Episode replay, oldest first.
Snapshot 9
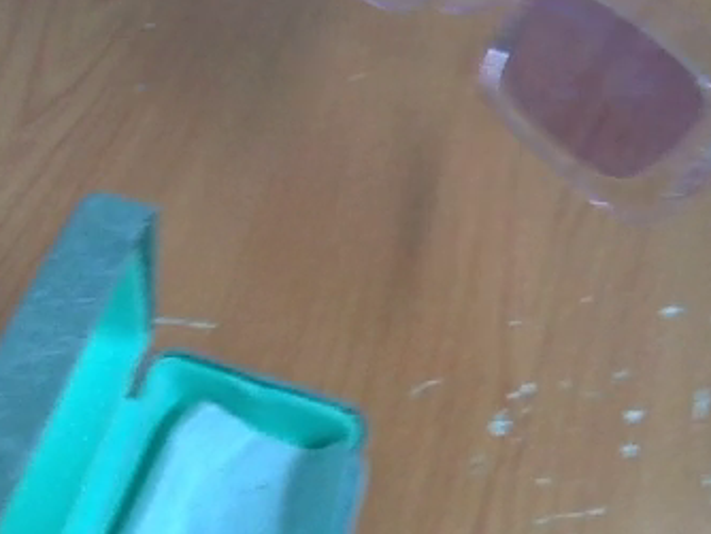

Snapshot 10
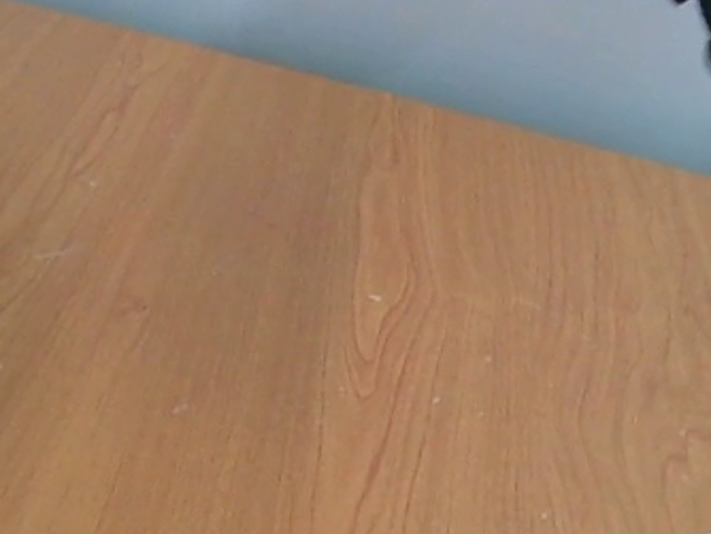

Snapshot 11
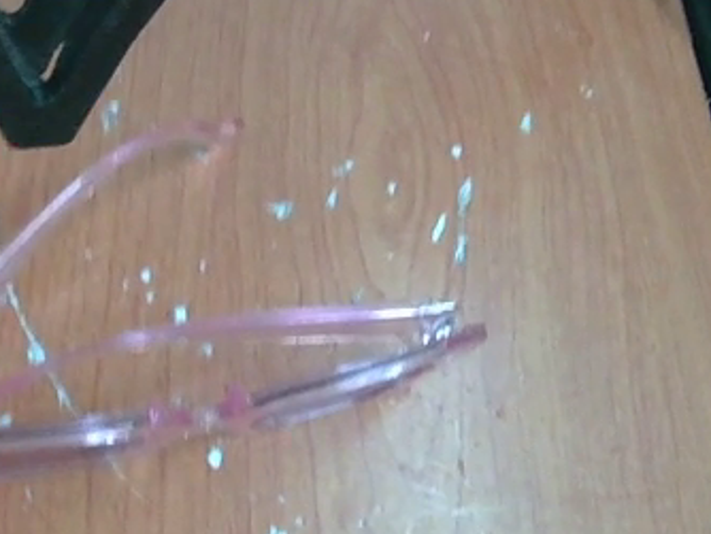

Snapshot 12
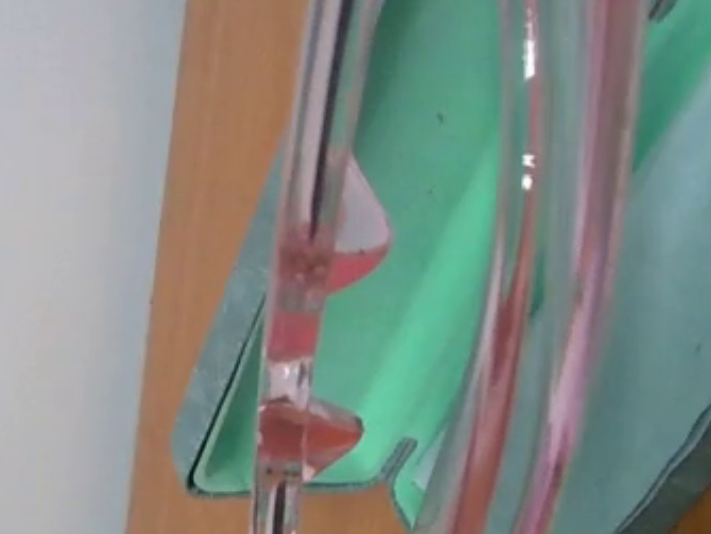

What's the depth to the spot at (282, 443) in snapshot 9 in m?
0.24 m
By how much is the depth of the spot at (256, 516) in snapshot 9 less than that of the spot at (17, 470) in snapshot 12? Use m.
0.24 m
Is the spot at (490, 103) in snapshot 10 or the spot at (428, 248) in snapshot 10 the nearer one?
The spot at (428, 248) in snapshot 10
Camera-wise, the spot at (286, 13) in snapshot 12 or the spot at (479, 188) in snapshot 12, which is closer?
The spot at (479, 188) in snapshot 12
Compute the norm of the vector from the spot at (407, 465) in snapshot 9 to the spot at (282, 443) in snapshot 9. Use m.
0.04 m
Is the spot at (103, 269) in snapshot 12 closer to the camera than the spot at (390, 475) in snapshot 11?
No
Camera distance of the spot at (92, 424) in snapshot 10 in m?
0.35 m
